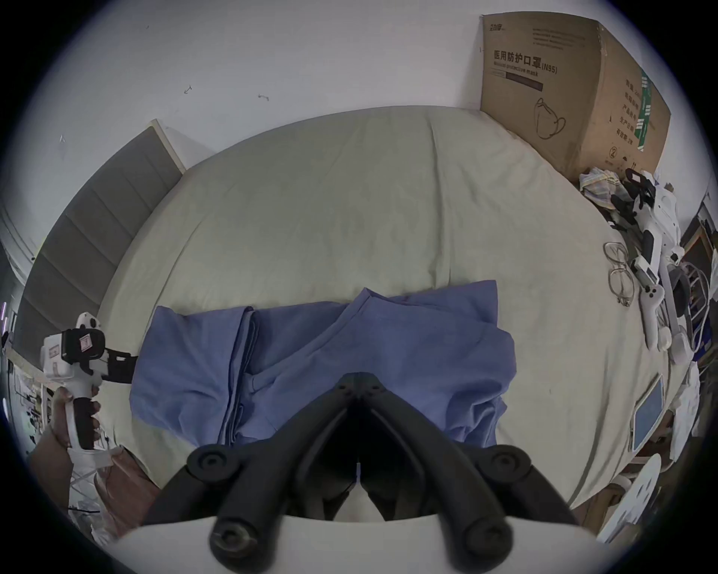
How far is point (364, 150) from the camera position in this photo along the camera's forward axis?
0.41 m

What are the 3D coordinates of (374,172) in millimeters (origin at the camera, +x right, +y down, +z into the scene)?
(30, -212, 355)

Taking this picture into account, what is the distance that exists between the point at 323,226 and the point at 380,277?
0.398 ft

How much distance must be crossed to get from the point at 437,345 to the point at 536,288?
156 millimetres

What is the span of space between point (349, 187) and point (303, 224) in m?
0.11

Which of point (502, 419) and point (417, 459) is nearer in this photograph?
point (417, 459)

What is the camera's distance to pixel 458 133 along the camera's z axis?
1.437ft

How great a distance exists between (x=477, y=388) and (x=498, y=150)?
54.4 cm

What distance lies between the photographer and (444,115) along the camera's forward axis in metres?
0.54

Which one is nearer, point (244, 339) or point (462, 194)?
point (244, 339)

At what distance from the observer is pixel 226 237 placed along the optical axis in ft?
1.08

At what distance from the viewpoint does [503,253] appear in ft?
0.75

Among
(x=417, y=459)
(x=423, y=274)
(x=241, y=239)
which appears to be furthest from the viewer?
(x=241, y=239)

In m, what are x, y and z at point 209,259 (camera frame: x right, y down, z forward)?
(-0.259, -0.049, 0.307)

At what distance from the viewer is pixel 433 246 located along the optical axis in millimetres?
248

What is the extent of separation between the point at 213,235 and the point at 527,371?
20.44 inches

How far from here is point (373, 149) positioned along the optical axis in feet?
1.36

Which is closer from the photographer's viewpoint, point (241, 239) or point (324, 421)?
point (324, 421)

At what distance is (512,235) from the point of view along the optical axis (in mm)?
241

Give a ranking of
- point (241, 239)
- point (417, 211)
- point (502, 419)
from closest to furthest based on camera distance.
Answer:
point (502, 419), point (417, 211), point (241, 239)

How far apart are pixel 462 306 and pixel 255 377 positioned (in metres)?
0.22

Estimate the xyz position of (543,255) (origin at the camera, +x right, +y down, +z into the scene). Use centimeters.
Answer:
(25.4, -4.4, 21.8)

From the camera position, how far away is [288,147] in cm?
51.2
